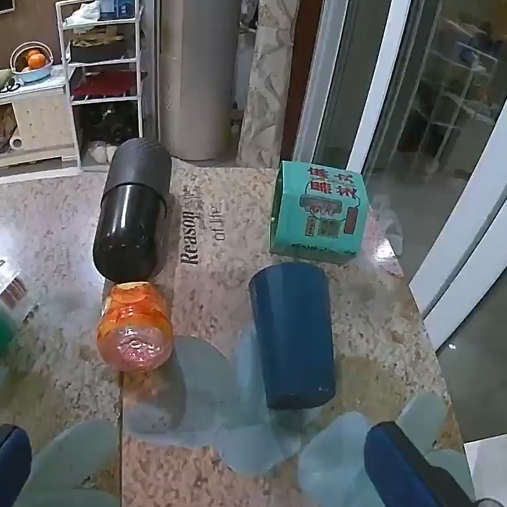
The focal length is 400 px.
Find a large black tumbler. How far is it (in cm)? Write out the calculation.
Position in the image: (134, 203)
Edges: (101, 205), (167, 217)
Size in the image = √((167 − 101)² + (217 − 205)²) = 67 px
Actual size ≈ 7.1 cm
Distance from the camera = focal length × actual size / size in the image = 400 × 7.1 / 67 = 42.4 cm
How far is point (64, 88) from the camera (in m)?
1.45
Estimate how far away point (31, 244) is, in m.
0.45
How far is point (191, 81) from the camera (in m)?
1.46
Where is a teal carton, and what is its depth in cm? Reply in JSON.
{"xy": [320, 206], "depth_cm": 36.9}
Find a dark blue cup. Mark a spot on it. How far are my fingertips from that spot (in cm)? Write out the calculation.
Where the fingertips would meet: pixel (203, 421), depth ≈ 12.9 cm
Dark blue cup: pixel (288, 293), depth ≈ 33.1 cm
Forward = object depth − fingertip depth = 33.1 − 12.9 = 20.2 cm
Right of the fingertips ≈ 7.4 cm
Down from the fingertips ≈ -5.2 cm
Total distance = √(forward² + right² + down²) = √(20.2² + 7.4² + (-5.2)²) = 22.1 cm
